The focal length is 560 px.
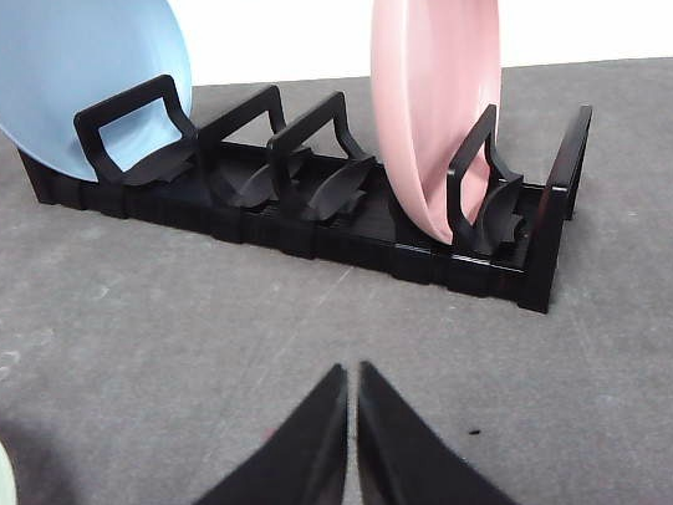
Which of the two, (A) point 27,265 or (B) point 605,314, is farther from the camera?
(A) point 27,265

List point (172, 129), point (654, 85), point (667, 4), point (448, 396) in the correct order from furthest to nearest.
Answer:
point (667, 4) → point (654, 85) → point (172, 129) → point (448, 396)

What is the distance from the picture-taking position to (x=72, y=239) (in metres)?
0.42

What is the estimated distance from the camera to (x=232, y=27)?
0.67 m

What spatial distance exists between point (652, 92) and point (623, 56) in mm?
117

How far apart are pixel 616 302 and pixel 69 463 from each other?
291 millimetres

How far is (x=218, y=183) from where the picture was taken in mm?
391

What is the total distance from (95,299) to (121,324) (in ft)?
0.12

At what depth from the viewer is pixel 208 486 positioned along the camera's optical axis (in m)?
0.24

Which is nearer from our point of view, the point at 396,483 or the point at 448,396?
the point at 396,483

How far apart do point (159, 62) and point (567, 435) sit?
1.446 ft

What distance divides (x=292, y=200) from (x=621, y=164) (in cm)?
27.8

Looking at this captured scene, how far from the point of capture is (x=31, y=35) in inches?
16.44

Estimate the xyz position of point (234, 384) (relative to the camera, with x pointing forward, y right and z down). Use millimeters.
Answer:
(287, -52, 67)

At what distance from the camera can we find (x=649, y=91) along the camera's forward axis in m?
0.59

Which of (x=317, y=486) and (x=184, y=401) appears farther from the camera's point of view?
(x=184, y=401)

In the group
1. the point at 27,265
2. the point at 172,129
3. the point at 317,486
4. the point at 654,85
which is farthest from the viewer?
the point at 654,85

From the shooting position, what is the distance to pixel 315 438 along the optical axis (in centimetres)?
9.1

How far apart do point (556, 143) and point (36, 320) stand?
43.0 centimetres

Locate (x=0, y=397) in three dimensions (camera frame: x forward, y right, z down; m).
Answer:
(0.292, -0.170, 0.074)

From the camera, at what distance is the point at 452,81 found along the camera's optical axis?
0.38 m

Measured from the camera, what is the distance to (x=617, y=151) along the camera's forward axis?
1.564 feet

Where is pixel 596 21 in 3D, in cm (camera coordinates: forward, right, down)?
(65.7, 30.6, -27.2)
